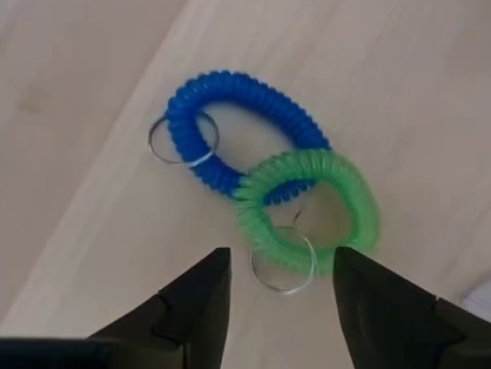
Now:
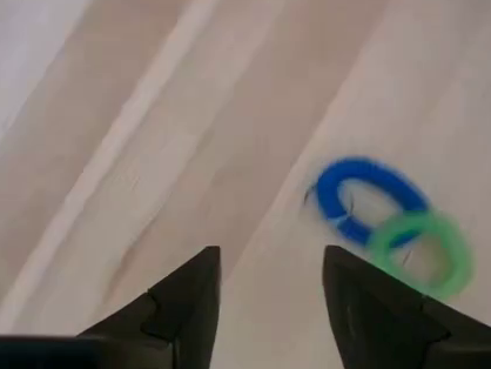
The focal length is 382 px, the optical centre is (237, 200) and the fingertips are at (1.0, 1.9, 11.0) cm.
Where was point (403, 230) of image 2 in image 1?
[291, 179]
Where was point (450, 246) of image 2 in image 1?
[354, 202]
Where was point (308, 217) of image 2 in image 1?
[156, 159]
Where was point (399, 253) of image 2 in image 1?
[285, 209]
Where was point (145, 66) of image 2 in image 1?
out of view
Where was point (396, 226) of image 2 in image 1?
[281, 173]
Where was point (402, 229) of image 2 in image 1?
[290, 178]
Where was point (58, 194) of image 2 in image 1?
out of view
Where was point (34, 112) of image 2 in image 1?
out of view
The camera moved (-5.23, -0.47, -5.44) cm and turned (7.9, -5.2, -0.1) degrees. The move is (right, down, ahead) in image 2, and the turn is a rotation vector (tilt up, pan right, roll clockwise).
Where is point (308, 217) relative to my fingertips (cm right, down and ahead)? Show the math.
Same point in image 1: (156, 159)
Lens distortion: small
Without the rotation = (156, 159) rotated by (-7.9, 5.2, 0.1) degrees = (192, 212)
Shift in x = 192 - 308 = -116 px
Pixels from centre = 192 - 237 = -45 px
Depth = (focal length * move right - pixels from centre * move ahead) / shift = (382 * (-5.23) - (-45) * (-5.44)) / (-116) = (-1997.86 - 244.8) / (-116) = -2242.66 / (-116) = 19.3 cm
Right of the camera = (x - centre x) * depth / focal length = (308 - 237) * 19.3 / 382 = 3.6 cm
Down from the camera = (y - centre y) * depth / focal length = (217 - 200) * 19.3 / 382 = 0.9 cm
From the fingertips = (right, down, depth) - fingertips = (3.6, 0.9, 19.3) - (1.0, 1.9, 11.0) = (2.6, -1.0, 8.3) cm
Would closing now pinch that exact spot? no
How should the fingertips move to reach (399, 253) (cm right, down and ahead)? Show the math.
Same point in image 1: (285, 209)
Lens distortion: small
Without the rotation = (285, 209) rotated by (-7.9, 5.2, 0.1) degrees = (322, 263)
Shift in x = 322 - 399 = -77 px
Pixels from centre = 322 - 237 = 85 px
Depth = (focal length * move right - pixels from centre * move ahead) / shift = (382 * (-5.23) - 85 * (-5.44)) / (-77) = (-1997.86 - (-462.4)) / (-77) = -1535.46 / (-77) = 19.9 cm
Right of the camera = (x - centre x) * depth / focal length = (399 - 237) * 19.9 / 382 = 8.4 cm
Down from the camera = (y - centre y) * depth / focal length = (253 - 200) * 19.9 / 382 = 2.8 cm
From the fingertips = (right, down, depth) - fingertips = (8.4, 2.8, 19.9) - (1.0, 1.9, 11.0) = (7.4, 0.9, 8.9) cm
Would closing now pinch that exact spot? no
